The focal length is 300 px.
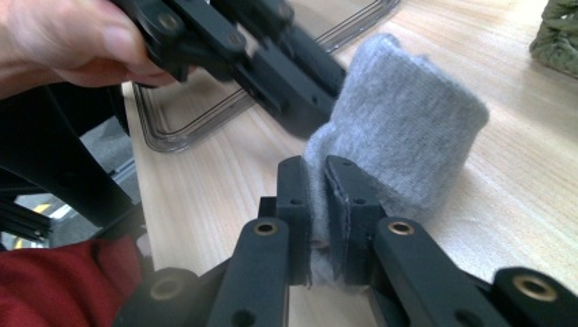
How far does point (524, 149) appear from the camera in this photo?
11.3cm

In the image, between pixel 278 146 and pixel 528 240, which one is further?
pixel 278 146

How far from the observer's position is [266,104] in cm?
11.6

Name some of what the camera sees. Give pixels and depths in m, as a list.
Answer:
- sock (401, 130): 0.081 m

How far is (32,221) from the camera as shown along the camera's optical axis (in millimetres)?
1150

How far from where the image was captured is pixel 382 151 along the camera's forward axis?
0.08 metres

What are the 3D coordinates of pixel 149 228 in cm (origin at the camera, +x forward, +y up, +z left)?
(15.9, -3.5, 7.5)

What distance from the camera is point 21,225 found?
1122 millimetres

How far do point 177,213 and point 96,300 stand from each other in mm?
119

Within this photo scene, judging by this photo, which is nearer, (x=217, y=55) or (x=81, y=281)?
(x=217, y=55)

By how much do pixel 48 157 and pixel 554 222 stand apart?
43.8cm

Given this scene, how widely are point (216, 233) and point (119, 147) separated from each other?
1.43 metres

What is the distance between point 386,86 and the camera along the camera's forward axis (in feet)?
0.27

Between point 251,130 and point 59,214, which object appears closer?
point 251,130

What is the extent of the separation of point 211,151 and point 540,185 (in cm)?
15.3

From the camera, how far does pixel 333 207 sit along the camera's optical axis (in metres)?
0.08

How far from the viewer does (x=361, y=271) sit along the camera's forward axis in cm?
7.3

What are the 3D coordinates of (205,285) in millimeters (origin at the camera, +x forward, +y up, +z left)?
(57, -24, 16)
